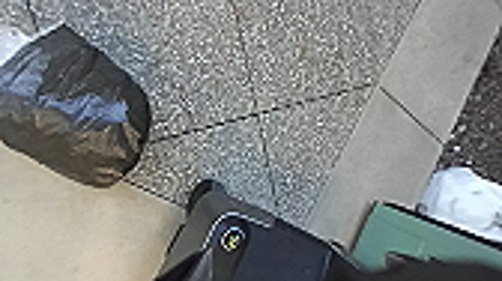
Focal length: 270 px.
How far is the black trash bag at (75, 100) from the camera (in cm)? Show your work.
Actual size ≈ 25.9 cm
Opposite edges: (42, 163), (100, 55)
Size in the image = √((100 − 42)² + (163 − 55)²) = 123 px
Depth = focal length × actual size ÷ size in the image = 270 × 25.9 ÷ 123 = 56.9 cm
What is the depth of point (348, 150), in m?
1.041
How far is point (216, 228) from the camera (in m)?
0.570
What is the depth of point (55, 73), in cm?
52.4
